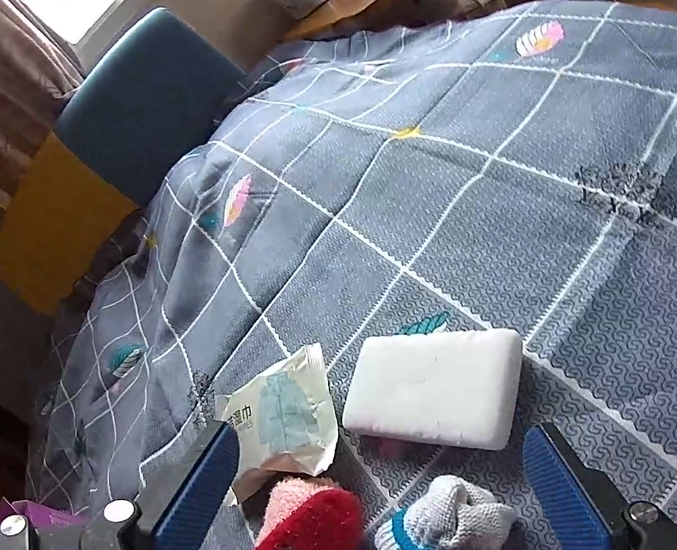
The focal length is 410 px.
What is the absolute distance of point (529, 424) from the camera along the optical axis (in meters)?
0.170

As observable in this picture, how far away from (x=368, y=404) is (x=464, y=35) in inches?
17.85

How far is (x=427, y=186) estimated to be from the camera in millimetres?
302

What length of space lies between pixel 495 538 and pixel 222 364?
0.984ft

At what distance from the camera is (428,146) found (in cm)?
32.7

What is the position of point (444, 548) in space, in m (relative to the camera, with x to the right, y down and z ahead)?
(0.037, 0.099, 0.122)

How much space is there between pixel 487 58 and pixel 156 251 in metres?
0.562

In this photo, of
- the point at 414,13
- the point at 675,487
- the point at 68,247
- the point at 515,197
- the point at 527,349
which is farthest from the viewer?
the point at 68,247

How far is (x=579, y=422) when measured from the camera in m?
0.155

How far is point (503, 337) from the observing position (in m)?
0.186

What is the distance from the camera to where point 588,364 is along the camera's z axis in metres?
0.165

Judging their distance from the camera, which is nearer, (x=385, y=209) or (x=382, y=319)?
(x=382, y=319)

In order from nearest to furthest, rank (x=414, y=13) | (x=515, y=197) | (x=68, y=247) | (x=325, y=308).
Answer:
(x=515, y=197)
(x=325, y=308)
(x=414, y=13)
(x=68, y=247)

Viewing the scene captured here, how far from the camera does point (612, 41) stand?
25.9 centimetres

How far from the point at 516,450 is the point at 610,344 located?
0.223 feet

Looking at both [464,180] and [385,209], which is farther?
[385,209]

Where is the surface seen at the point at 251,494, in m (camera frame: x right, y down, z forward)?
(-0.064, 0.150, 0.254)

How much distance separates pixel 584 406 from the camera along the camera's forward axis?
0.157m

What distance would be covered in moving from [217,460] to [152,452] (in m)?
0.340

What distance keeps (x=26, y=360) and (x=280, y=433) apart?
104.9 cm

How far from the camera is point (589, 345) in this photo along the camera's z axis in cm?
16.9

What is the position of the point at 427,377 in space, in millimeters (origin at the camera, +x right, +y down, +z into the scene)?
(45, 52, 201)

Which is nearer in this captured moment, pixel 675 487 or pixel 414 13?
pixel 675 487
